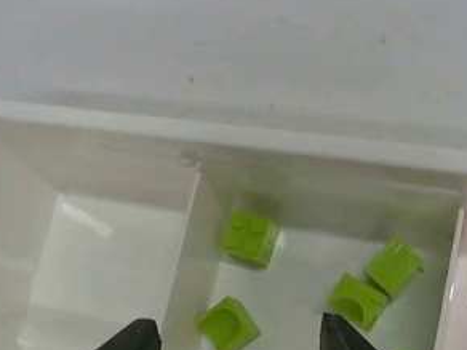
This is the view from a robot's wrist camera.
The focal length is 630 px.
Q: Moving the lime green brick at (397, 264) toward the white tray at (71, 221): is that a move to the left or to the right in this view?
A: left
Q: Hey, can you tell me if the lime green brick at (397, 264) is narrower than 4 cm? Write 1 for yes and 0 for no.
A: 1
